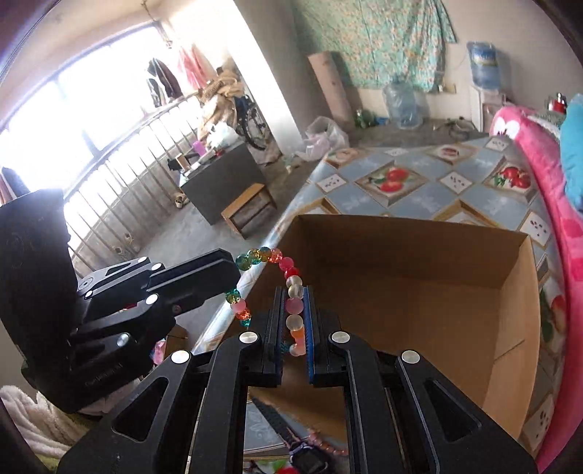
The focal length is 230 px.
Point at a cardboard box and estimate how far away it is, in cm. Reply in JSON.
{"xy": [448, 292], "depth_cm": 24.7}
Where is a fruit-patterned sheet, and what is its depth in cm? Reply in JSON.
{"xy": [480, 181], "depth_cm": 33.5}
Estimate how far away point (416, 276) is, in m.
0.28
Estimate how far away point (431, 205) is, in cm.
36.2
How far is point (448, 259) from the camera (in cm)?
23.5
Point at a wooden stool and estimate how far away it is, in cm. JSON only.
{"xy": [237, 206], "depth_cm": 129.1}
